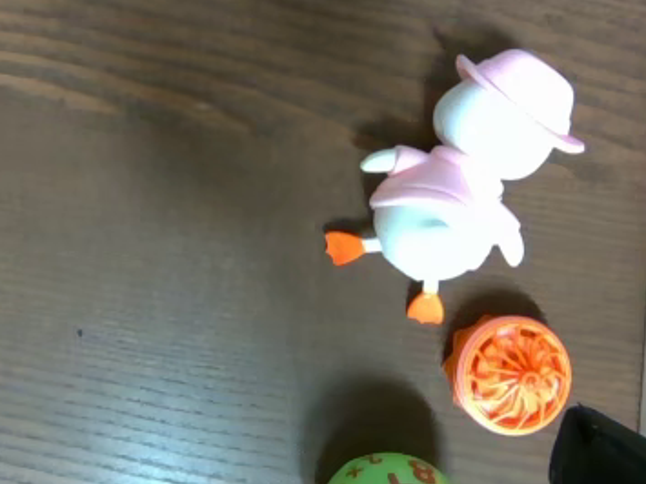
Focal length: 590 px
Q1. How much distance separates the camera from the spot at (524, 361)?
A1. about 0.270 m

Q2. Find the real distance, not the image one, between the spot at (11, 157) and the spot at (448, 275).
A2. about 0.204 m

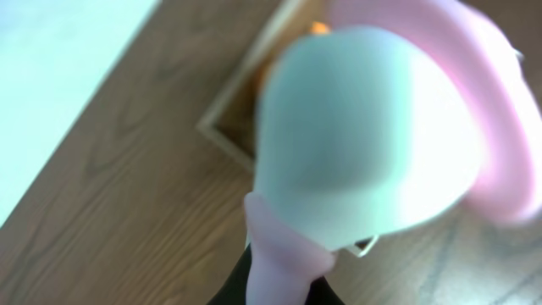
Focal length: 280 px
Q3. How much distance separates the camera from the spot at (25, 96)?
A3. about 0.396 m

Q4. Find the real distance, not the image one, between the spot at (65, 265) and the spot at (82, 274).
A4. about 0.039 m

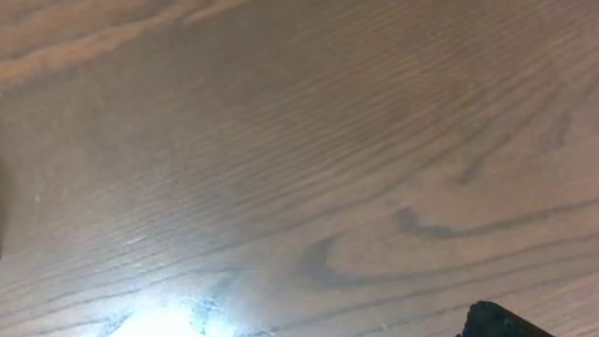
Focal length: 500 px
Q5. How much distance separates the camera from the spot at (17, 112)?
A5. about 0.331 m

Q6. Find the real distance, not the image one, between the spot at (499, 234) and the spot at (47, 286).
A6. about 0.331 m

